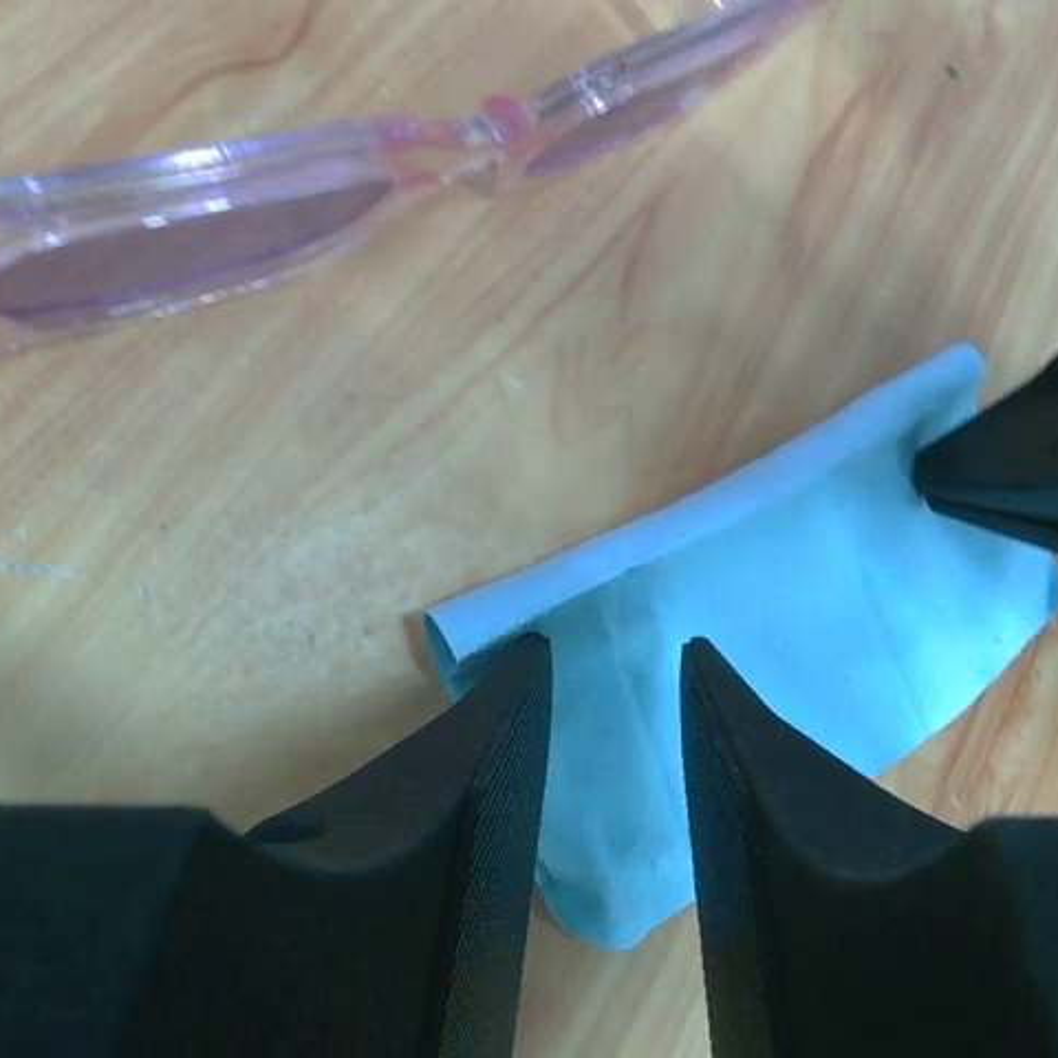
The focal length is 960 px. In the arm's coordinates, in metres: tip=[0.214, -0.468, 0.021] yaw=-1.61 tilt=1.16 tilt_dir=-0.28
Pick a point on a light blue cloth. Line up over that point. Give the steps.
Light blue cloth: at (867, 605)
Spot straight below the gripper: (586, 661)
Error right in the image ≈ 0.060 m
Error up in the image ≈ 0.014 m
Image right, in the arm's axes = (cos(yaw), sin(yaw)) = (cos(-1.61), sin(-1.61)) = (-0.039, -0.999)
Image up, in the arm's axes = (-sin(yaw), cos(yaw)) = (0.999, -0.039)
Move = error right × image right + error up × image up = 0.060 × (-0.039, -0.999) + 0.014 × (0.999, -0.039) = (0.012, -0.060) m
Goal = tip + move = (0.214, -0.468) + (0.012, -0.060) = (0.226, -0.528) m
Distance to move = √(0.012² + (-0.060)²) = 0.061 m
Lined up to begin with (within 0.02 m)? 0.061 ≥ 0.02, so no
